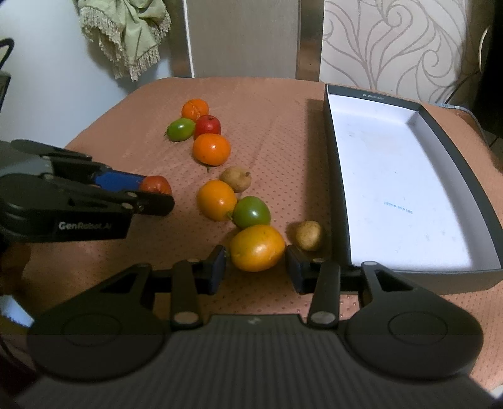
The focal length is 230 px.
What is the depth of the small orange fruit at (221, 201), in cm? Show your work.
Actual size ≈ 3.3 cm
Endpoints: (198, 192), (234, 207)
Size in the image = √((234 - 198)² + (207 - 192)²) = 39 px
Distance from the camera = focal length × actual size / size in the image = 230 × 3.3 / 39 = 19.5 cm
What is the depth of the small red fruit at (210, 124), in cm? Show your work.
Actual size ≈ 3.0 cm
Endpoints: (195, 127), (220, 123)
Size in the image = √((220 - 195)² + (127 - 123)²) = 25 px
Distance from the camera = focal length × actual size / size in the image = 230 × 3.0 / 25 = 27.6 cm
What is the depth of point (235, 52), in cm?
50.6
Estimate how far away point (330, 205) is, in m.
0.205
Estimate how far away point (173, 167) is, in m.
0.247
